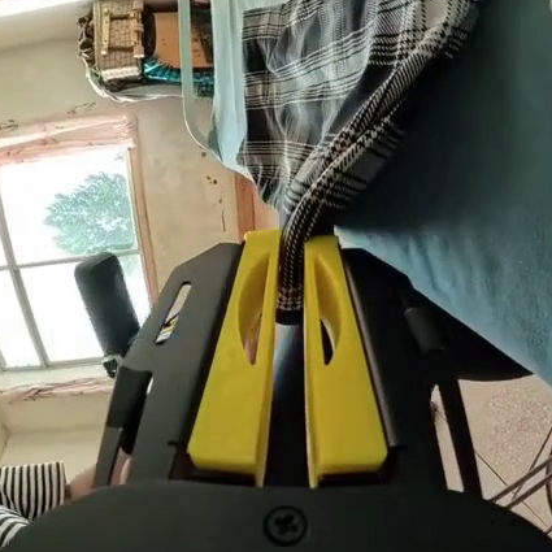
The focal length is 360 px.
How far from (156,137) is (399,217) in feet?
11.38

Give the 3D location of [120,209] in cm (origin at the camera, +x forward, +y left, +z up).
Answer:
(363.7, 165.7, 67.9)

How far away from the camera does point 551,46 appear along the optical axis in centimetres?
10.9

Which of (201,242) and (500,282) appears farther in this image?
(201,242)

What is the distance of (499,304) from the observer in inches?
7.27

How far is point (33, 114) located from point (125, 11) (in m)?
1.53

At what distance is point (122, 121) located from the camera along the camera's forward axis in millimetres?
3059

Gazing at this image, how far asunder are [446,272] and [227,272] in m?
0.18

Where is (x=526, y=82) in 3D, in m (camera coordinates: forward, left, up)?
(0.128, -0.115, 0.087)

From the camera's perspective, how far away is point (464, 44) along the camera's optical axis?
0.15 metres

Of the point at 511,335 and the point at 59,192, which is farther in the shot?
the point at 59,192

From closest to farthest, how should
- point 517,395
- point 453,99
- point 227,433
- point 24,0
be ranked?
point 227,433 < point 453,99 < point 517,395 < point 24,0

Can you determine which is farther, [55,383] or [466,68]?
[55,383]

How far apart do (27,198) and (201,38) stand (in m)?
2.50

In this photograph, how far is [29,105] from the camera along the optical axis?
9.073ft

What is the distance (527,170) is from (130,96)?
3.05 metres

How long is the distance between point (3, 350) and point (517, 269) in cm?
545.3

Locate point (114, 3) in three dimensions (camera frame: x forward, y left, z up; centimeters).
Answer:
(195.8, 114.6, 185.8)

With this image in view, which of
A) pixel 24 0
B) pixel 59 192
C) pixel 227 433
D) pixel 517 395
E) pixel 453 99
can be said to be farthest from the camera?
pixel 59 192

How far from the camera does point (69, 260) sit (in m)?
3.71

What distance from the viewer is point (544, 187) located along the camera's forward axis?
13.8cm

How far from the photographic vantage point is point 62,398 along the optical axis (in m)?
4.11

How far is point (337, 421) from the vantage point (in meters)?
0.07
